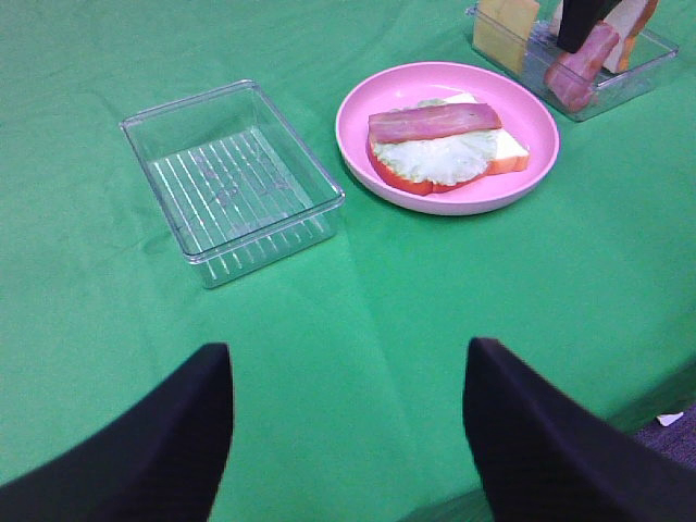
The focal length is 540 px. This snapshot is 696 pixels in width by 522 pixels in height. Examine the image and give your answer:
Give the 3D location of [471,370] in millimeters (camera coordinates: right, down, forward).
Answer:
(27, 28, 114)

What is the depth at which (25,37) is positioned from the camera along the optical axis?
676 millimetres

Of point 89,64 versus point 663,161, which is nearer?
point 663,161

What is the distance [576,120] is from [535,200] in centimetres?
13.4

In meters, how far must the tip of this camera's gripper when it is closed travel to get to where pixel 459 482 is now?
0.260

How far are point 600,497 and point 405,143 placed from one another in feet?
1.495

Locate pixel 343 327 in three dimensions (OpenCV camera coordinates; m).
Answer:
(-0.002, 0.069, 0.407)

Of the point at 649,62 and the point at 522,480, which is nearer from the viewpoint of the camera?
the point at 522,480

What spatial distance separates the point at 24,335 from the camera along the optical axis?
0.403m

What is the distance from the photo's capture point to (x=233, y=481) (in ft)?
1.105

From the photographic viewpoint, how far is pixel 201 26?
69.4 cm

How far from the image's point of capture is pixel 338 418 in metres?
0.362

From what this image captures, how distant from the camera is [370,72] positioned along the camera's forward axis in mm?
627

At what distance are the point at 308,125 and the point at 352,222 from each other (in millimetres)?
143

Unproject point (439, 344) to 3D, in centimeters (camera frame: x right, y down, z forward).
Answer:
(7.0, 7.9, 39.8)

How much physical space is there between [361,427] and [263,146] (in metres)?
0.299

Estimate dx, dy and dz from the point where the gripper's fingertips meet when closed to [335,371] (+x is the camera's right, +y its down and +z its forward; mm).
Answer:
(-7, 64, 263)

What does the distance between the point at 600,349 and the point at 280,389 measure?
23.5 cm

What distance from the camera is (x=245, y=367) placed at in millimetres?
386

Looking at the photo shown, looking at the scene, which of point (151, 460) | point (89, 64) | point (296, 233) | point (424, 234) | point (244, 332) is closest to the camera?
point (151, 460)

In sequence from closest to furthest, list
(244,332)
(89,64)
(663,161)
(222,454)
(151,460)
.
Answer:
(151,460), (222,454), (244,332), (663,161), (89,64)

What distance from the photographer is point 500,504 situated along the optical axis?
10.0 centimetres

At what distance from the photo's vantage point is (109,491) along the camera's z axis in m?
0.065

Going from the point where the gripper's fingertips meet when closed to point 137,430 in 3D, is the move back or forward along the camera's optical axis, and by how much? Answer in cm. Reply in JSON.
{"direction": "back", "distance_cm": 3.9}

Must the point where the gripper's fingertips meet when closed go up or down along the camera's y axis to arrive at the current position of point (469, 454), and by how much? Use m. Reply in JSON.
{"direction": "down", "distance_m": 0.108}

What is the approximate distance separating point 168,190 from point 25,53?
32.1 cm

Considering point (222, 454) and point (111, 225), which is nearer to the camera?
point (222, 454)
